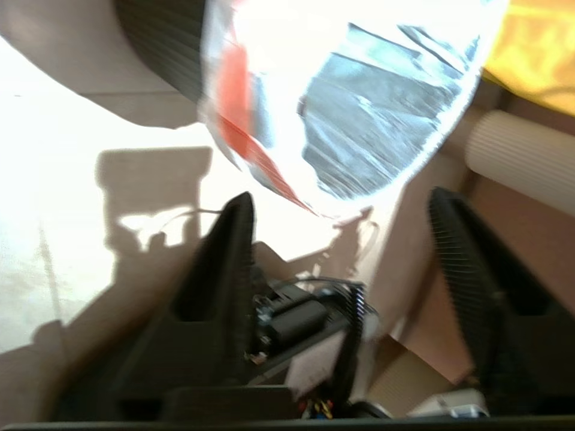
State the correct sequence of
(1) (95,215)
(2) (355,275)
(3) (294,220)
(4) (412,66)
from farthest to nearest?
(2) (355,275) → (3) (294,220) → (1) (95,215) → (4) (412,66)

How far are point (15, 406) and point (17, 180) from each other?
0.318 metres

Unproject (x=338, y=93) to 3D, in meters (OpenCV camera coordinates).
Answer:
(0.048, -0.118, 0.376)

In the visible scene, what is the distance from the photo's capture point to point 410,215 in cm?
106.3

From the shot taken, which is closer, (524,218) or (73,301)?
(73,301)

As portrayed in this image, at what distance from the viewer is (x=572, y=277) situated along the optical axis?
101.6 cm

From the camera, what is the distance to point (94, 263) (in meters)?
0.508

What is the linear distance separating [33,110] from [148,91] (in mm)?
114

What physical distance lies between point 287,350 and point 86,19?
39.1 centimetres

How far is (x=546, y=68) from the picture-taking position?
743mm

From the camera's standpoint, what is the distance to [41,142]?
0.401 metres

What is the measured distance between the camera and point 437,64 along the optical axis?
34.5cm

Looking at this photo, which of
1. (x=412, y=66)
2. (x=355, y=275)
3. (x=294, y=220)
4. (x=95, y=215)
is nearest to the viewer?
(x=412, y=66)

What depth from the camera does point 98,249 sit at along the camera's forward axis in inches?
19.79

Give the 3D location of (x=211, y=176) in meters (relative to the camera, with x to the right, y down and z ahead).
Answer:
(-0.112, -0.056, 0.576)

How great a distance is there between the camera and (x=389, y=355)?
4.605 ft

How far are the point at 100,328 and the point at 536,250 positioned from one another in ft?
3.616

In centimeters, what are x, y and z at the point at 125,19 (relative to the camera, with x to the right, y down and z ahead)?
(-15.6, -18.8, 38.3)

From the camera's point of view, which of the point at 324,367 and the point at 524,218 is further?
the point at 524,218

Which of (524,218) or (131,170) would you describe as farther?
(524,218)

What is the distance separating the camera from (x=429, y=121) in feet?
1.179

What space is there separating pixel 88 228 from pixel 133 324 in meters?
0.184

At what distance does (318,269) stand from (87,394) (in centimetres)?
48.7
